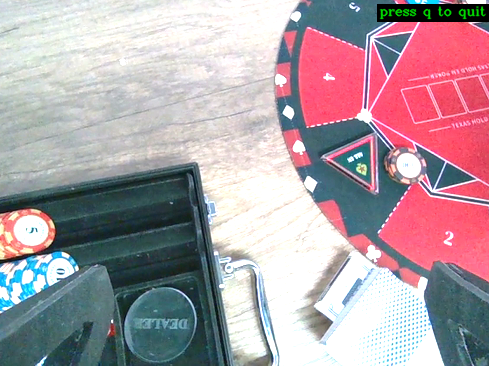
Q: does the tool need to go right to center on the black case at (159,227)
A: no
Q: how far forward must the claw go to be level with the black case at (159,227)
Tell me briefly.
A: Roughly 19.6 cm ahead of the tips.
